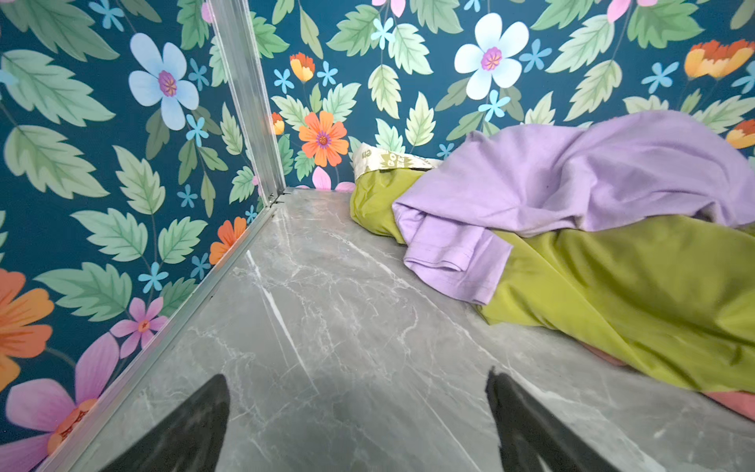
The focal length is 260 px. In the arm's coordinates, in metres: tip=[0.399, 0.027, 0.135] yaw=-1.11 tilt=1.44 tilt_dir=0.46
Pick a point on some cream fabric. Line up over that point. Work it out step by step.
Cream fabric: at (387, 161)
Where the gripper would land: below the picture
Error right in the picture ≈ 0.038 m
Error up in the picture ≈ 0.319 m
Picture right, in the arm's axes = (cos(yaw), sin(yaw)) = (cos(-1.11), sin(-1.11)) = (0.445, -0.896)
Picture up, in the arm's axes = (-sin(yaw), cos(yaw)) = (0.896, 0.445)
Move = error right × picture right + error up × picture up = 0.038 × (0.445, -0.896) + 0.319 × (0.896, 0.445) = (0.303, 0.108) m
Goal = tip + move = (0.399, 0.027) + (0.303, 0.108) = (0.702, 0.135) m
Length of the move = √(0.303² + 0.108²) = 0.322 m
Lined up before moving (within 0.02 m)? 0.322 ≥ 0.02, so no
